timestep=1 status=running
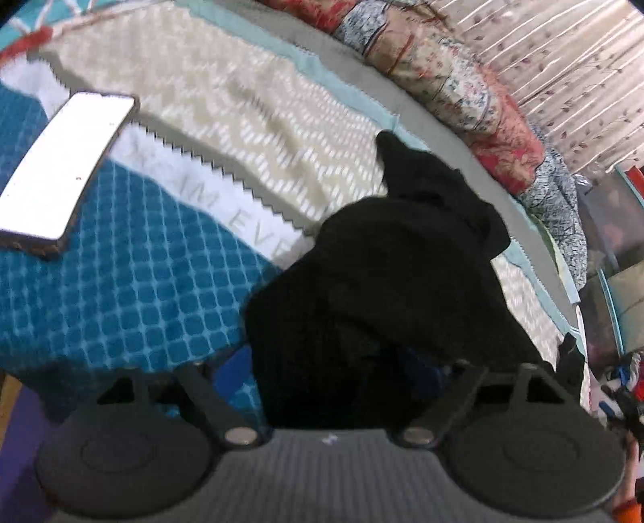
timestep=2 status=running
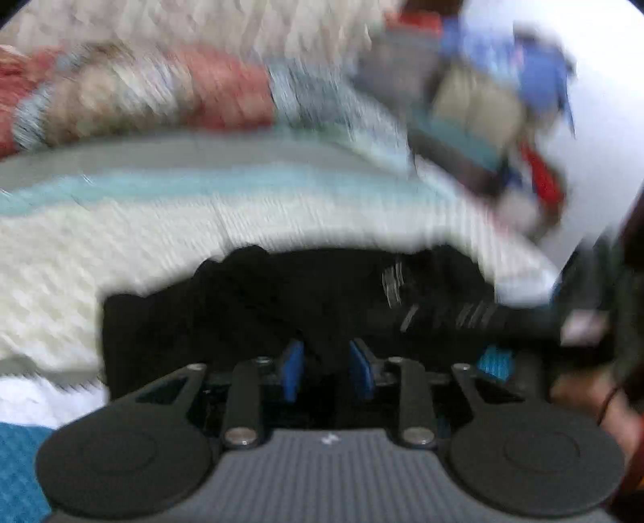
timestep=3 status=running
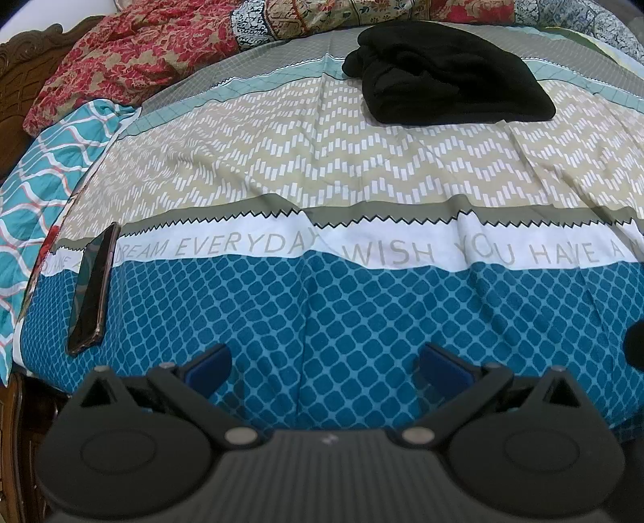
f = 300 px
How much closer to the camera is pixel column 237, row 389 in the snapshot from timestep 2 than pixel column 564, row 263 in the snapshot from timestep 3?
8.7cm.

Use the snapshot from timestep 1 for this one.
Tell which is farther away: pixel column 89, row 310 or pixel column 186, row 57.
Pixel column 186, row 57.

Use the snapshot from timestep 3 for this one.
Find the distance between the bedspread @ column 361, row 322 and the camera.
17.5cm.

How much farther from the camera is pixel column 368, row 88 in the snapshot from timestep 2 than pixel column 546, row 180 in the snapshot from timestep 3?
98.6cm.

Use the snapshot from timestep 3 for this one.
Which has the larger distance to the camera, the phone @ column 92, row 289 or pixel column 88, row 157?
Pixel column 88, row 157.

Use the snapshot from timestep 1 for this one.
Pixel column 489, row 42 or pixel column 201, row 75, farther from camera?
Pixel column 489, row 42.

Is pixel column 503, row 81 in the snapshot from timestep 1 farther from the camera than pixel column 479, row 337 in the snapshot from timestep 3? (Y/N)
Y.

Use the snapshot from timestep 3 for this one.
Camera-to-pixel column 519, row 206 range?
19.8cm.

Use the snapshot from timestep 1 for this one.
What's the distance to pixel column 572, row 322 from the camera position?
65.7cm.

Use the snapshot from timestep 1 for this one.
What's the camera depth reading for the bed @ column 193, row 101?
21.2cm.

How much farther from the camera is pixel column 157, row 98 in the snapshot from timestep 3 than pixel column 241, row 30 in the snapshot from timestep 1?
17.1cm.

